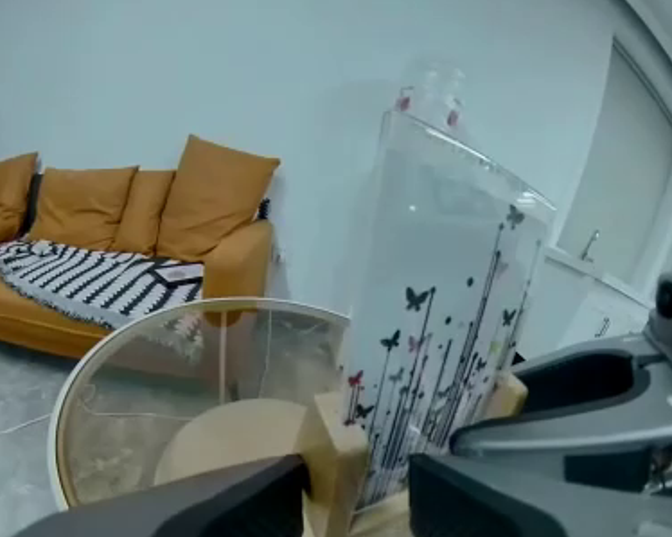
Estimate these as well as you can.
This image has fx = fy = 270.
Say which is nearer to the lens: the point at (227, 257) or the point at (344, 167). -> the point at (227, 257)
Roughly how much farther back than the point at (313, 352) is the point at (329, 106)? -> around 41.9 cm
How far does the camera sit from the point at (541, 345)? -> around 110.8 cm
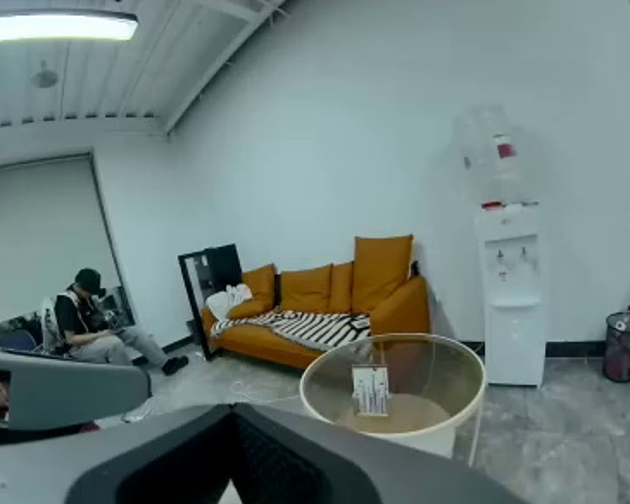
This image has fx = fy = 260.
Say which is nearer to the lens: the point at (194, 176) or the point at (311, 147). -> the point at (311, 147)
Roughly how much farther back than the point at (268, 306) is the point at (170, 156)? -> around 75.0 cm
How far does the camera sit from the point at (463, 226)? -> around 141.6 cm
